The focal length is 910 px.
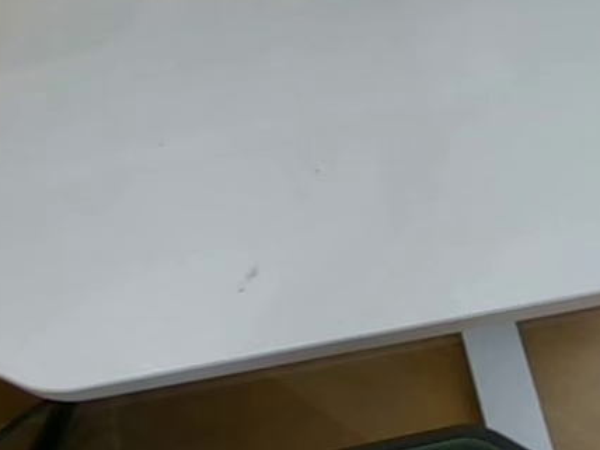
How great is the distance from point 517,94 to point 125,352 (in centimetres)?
20.1

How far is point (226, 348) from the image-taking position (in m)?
0.368

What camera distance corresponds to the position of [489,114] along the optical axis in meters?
0.402

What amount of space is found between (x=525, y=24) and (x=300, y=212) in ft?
0.440

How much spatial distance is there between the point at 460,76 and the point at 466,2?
0.132ft

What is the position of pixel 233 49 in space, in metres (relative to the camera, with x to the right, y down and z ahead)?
(-0.033, -0.083, 0.428)

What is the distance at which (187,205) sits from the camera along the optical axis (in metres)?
0.397

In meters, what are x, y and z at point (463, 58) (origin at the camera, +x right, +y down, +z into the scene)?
(0.071, -0.075, 0.415)

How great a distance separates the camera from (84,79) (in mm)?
430

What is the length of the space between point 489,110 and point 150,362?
180 millimetres

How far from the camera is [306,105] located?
412 mm

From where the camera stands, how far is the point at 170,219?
395 millimetres

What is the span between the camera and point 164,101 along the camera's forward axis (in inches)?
16.55

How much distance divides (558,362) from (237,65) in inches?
29.05

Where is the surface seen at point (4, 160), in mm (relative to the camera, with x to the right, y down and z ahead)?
(-140, -31, 415)

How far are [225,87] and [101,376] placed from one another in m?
0.145

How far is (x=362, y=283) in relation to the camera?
374mm

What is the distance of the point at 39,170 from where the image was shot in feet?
1.349
